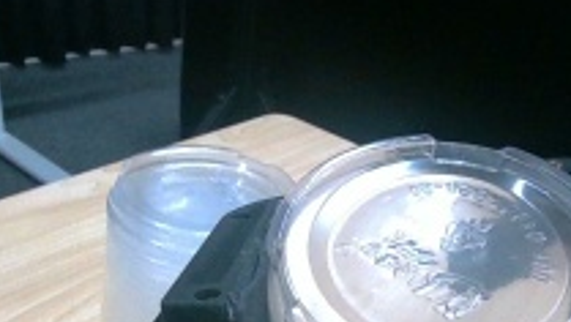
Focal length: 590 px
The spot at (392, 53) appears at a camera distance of 1.23 meters.
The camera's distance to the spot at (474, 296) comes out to 0.08 meters.
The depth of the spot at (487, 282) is 0.08 meters.
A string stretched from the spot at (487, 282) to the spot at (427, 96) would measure 1.15 meters.
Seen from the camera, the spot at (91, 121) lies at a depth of 1.99 meters.
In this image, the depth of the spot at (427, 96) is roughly 1.19 meters.
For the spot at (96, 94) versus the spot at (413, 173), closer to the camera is the spot at (413, 173).
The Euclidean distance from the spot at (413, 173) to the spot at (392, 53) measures 1.17 meters.
